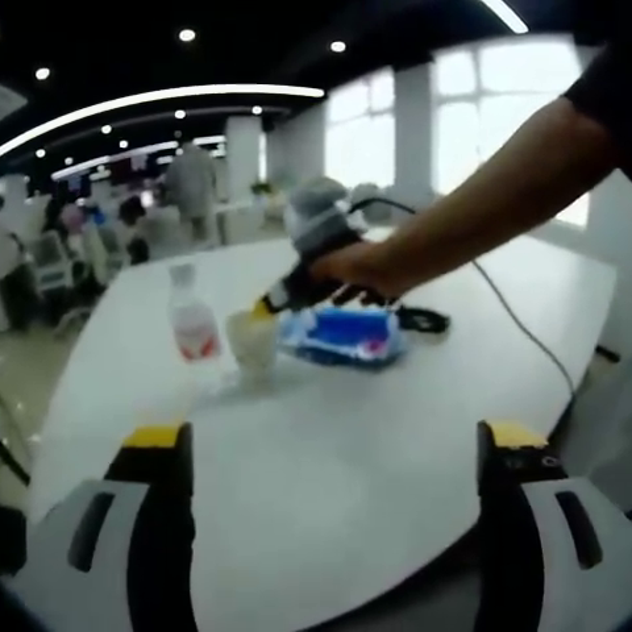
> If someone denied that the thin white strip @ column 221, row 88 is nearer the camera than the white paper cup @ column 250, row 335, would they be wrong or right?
Right.
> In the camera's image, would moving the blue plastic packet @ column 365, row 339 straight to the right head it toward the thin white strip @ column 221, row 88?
No.
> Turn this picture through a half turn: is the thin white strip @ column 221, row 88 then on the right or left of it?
Right.
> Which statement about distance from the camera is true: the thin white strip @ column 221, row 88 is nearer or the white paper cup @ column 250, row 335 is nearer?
The white paper cup is nearer.
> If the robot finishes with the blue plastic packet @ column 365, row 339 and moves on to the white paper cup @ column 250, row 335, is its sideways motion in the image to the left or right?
Left.
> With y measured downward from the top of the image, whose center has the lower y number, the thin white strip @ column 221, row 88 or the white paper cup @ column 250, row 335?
The thin white strip.
